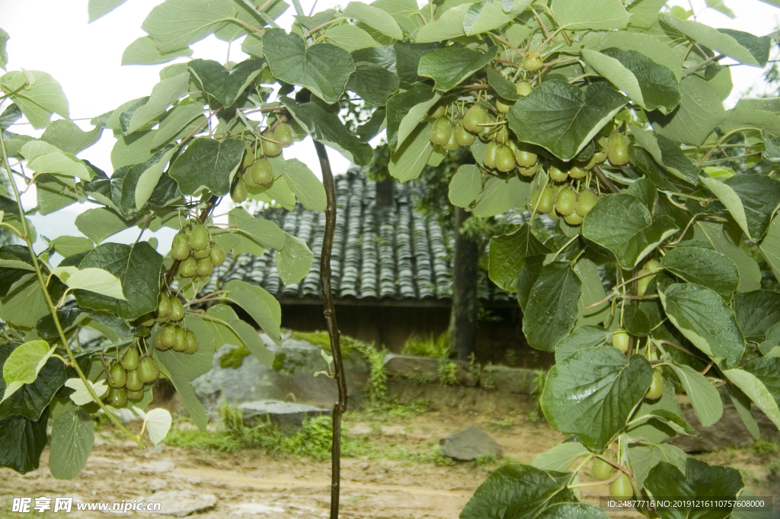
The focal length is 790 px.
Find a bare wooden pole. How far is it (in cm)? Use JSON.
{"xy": [333, 325], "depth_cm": 165.4}
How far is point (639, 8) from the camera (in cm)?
145.2
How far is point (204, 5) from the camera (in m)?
1.419
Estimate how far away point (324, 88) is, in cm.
139.2
